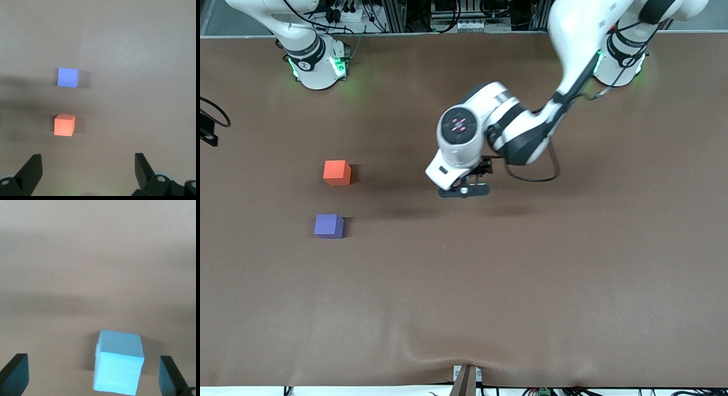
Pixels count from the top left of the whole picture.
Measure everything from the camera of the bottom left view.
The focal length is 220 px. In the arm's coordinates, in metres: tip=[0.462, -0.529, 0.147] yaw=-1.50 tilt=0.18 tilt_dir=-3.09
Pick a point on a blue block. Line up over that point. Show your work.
Blue block: pixel (119, 369)
Going straight down, the gripper lands at: (100, 301)
Error right in the image ~ 0.023 m
Error up in the image ~ -0.070 m
Image right, in the arm's axes = (cos(yaw), sin(yaw)) = (cos(-1.50), sin(-1.50)) = (0.071, -0.997)
Image up, in the arm's axes = (-sin(yaw), cos(yaw)) = (0.997, 0.071)
Move = error right * image right + error up * image up = 0.023 * (0.071, -0.997) + (-0.070) * (0.997, 0.071) = (-0.068, -0.028) m
Goal = tip + move = (0.462, -0.529) + (-0.068, -0.028) = (0.394, -0.557) m
Length of the move = sqrt((-0.068)**2 + (-0.028)**2) = 0.074 m
Already lined up (within 0.02 m)? 0.074 >= 0.02, so no
